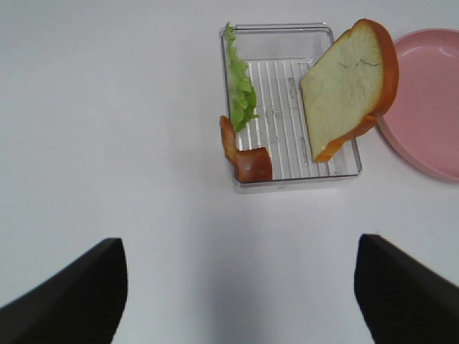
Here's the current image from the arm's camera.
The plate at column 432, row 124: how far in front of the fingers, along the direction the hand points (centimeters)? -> 34.6
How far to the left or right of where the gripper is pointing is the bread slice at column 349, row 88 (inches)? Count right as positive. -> 4.4
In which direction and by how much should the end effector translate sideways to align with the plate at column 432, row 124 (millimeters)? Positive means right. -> 242
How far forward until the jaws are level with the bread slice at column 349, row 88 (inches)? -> 10.5
